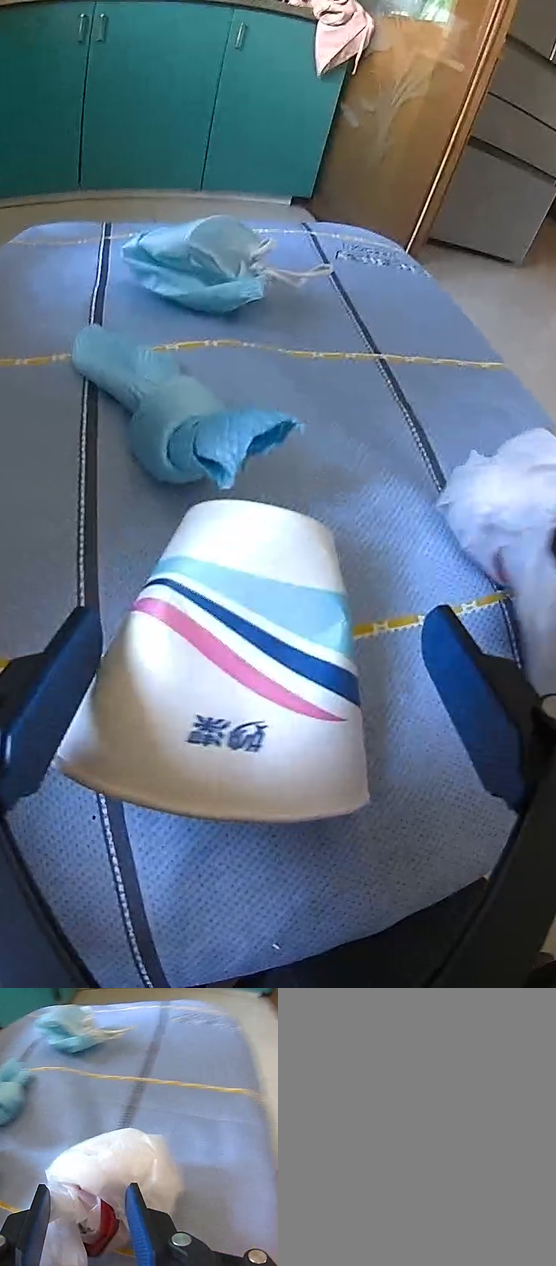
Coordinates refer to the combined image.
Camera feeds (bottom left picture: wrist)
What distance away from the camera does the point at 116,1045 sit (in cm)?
29.9

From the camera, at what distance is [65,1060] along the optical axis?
0.287 metres

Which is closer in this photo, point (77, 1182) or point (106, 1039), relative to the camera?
point (77, 1182)

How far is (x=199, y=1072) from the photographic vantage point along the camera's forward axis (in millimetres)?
252

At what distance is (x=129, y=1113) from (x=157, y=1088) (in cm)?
4.0

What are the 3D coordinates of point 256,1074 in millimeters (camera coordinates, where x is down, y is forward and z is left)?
(-55, 256, -129)

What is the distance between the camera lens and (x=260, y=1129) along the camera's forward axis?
201 mm

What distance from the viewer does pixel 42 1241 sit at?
0.089m

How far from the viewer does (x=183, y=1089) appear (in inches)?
9.40

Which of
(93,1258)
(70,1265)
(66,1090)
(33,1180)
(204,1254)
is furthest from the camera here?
(66,1090)

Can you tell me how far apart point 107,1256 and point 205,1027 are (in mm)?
281

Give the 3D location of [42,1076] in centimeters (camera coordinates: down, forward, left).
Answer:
(-5.7, 27.1, 10.6)

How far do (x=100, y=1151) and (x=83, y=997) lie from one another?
5.250ft

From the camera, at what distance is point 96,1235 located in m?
0.125

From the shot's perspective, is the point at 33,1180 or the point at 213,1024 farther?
the point at 213,1024

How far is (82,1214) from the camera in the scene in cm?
12.1

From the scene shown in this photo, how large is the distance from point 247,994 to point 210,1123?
1.599 meters
